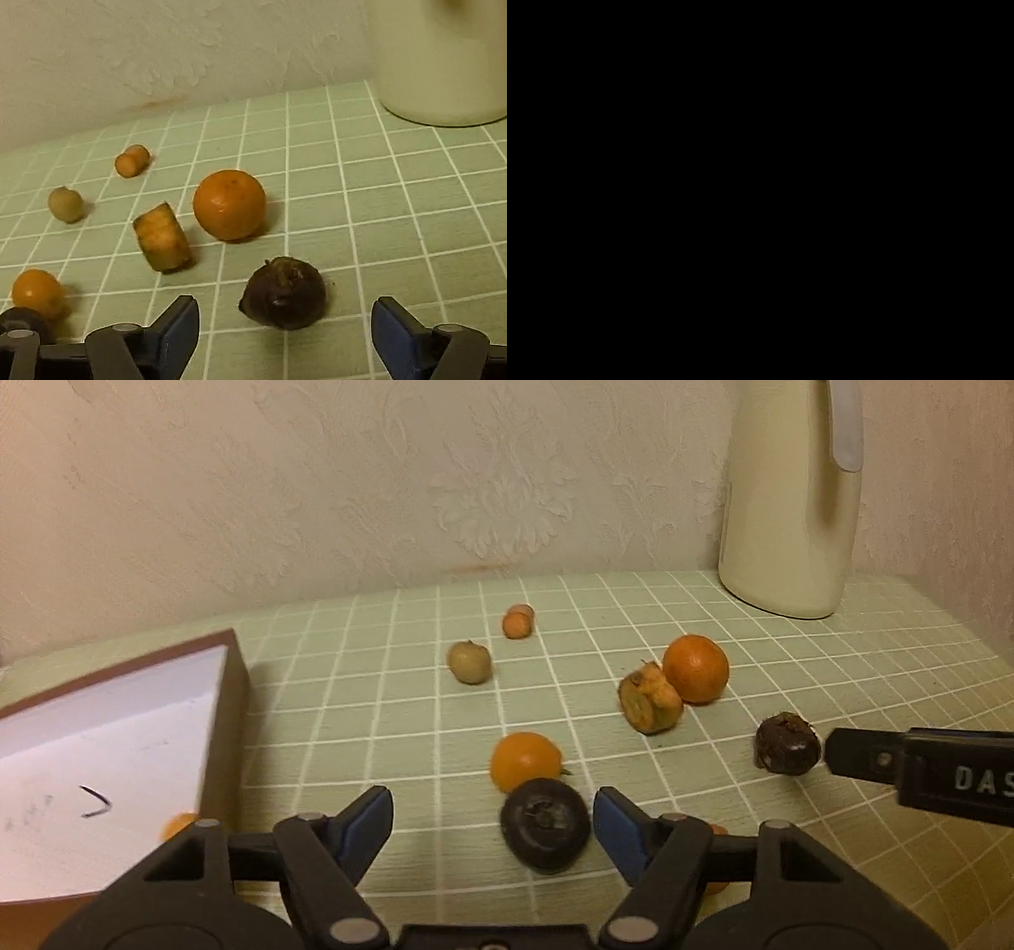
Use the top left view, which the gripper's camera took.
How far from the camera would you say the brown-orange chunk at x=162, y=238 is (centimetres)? 25.4 centimetres.
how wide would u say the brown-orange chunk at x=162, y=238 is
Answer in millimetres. 26 millimetres.
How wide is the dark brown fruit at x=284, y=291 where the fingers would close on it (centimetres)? 3.9 centimetres.
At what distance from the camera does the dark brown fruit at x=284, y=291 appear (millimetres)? 215 millimetres.
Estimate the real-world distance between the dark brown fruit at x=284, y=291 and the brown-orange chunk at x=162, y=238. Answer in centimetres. 8.0 centimetres.
